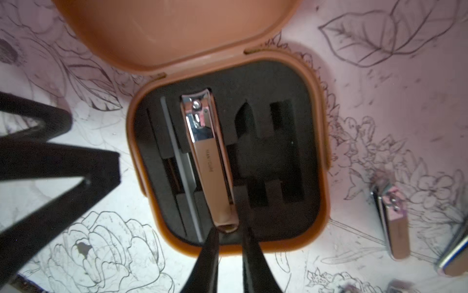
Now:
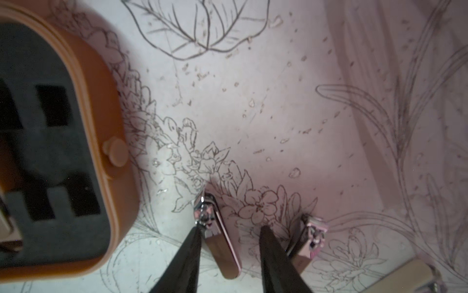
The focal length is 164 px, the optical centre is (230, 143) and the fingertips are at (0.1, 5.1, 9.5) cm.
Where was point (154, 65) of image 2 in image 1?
[341, 75]
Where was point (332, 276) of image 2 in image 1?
out of view
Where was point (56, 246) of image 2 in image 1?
[266, 228]
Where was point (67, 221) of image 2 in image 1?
[278, 207]
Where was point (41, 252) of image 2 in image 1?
[255, 232]
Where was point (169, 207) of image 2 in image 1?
[341, 195]
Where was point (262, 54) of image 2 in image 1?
[448, 49]
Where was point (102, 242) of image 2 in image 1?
[307, 225]
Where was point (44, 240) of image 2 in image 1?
[258, 223]
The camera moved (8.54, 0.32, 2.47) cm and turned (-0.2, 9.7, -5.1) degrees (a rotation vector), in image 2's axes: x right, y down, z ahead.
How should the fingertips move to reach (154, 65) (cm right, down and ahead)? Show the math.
Match in image 1: (341, 75)
Lens distortion: small
With the camera's turn undone = (341, 75) rotated by (0.2, -9.7, 5.1) degrees = (309, 89)
Shift in x = 309 - 154 = 155 px
Pixels from centre = 309 - 230 = 79 px
Depth = (focal length × move right - pixels from centre × move ahead) / shift = (164 × 8.54 - 79 × 2.47) / 155 = (1400.56 - 195.13) / 155 = 1205.43 / 155 = 7.8 cm
Right of the camera ≈ -3.6 cm
Down from the camera ≈ -3.4 cm
Offset = (right, down, depth) - fingertips = (-3.6, -3.4, 7.8) - (0.1, 5.1, 9.5) = (-3.7, -8.5, -1.7) cm
Would closing now pinch that exact spot? no
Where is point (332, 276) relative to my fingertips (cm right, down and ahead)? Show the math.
Match in image 1: out of view, so can't triangulate
Depth ≈ 10.7 cm
Right of the camera ≈ 6.7 cm
Down from the camera ≈ 8.1 cm
Offset = (right, down, depth) - fingertips = (6.7, 8.1, 10.7) - (0.1, 5.1, 9.5) = (6.6, 3.0, 1.2) cm
Would closing now pinch that exact spot? no
